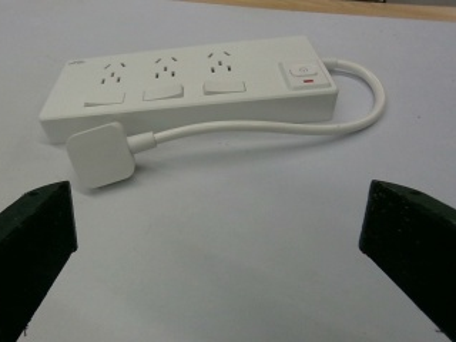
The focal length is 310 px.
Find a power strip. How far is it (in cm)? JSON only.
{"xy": [261, 80], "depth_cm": 22.4}
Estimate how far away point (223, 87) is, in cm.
22.0
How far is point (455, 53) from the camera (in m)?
0.262
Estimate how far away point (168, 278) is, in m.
0.156
